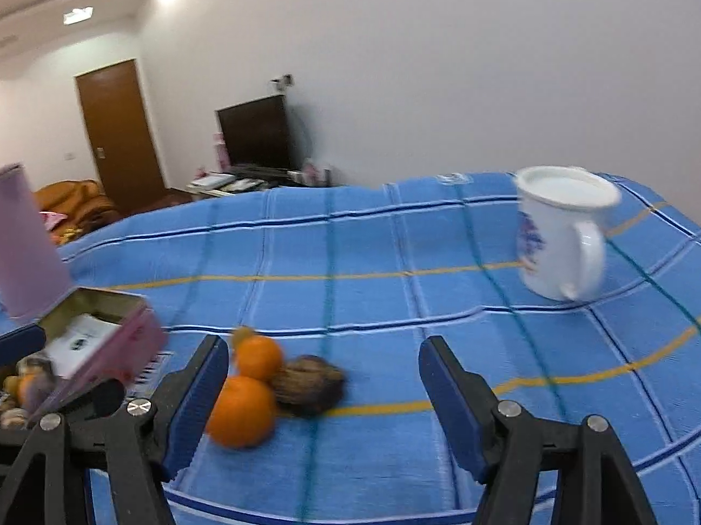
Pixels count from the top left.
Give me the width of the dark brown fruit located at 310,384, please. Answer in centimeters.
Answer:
About 4.5 centimeters
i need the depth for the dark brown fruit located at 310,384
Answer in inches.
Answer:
About 7.5 inches
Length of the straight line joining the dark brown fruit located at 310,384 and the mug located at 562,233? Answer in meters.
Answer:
About 0.214 meters
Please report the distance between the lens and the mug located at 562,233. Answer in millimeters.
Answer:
About 207 millimeters
